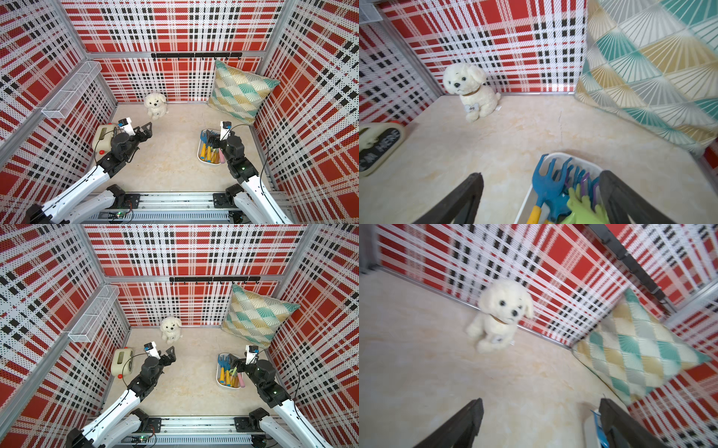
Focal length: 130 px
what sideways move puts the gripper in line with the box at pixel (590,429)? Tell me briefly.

Just about 6.1in to the right.

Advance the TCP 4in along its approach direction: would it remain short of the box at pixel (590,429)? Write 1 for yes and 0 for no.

1

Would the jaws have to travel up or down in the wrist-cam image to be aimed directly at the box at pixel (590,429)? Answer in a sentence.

It has to go down to point at the box at pixel (590,429).

